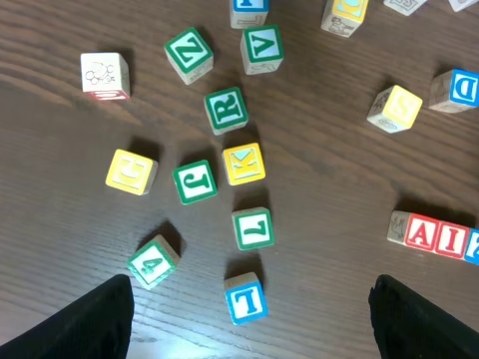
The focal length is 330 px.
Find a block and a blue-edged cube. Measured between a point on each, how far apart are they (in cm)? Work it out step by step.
Block: at (191, 56), depth ~ 26.3 cm
Blue-edged cube: at (243, 289), depth ~ 26.7 cm
Offset in the image plane ~ 19.6 cm
Depth offset = 26.7 - 26.3 = 0.4 cm
Straight-line distance = sqrt(offset in the image plane**2 + depth offset**2) = sqrt(19.6**2 + 0.4**2) = 19.6 cm
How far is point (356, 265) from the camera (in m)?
0.31
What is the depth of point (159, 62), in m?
0.29
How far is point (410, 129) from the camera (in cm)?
31.8
